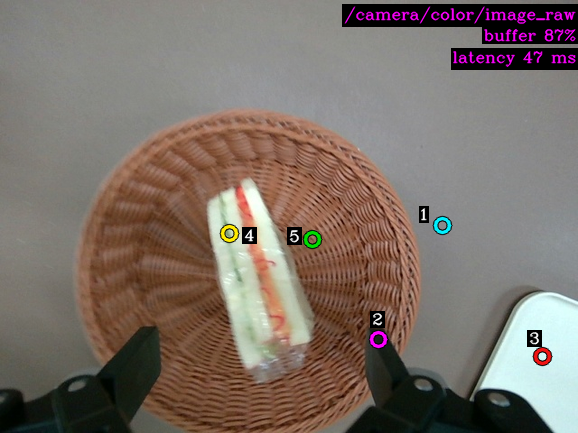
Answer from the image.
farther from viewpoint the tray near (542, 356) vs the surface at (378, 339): The tray near (542, 356)
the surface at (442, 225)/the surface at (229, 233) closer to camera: The surface at (229, 233)
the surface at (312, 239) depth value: 33.3 centimetres
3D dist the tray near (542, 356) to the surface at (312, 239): 27.5 centimetres
